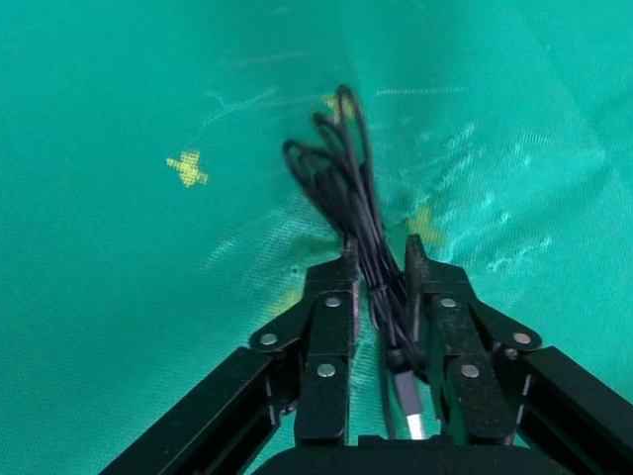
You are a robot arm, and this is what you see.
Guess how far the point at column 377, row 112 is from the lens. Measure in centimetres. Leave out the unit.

18.3

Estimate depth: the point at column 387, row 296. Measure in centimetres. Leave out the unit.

15.5

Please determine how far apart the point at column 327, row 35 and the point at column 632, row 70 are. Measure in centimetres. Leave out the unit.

14.5

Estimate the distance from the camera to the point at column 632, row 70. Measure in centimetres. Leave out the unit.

19.1

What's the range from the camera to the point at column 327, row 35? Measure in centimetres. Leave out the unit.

18.6

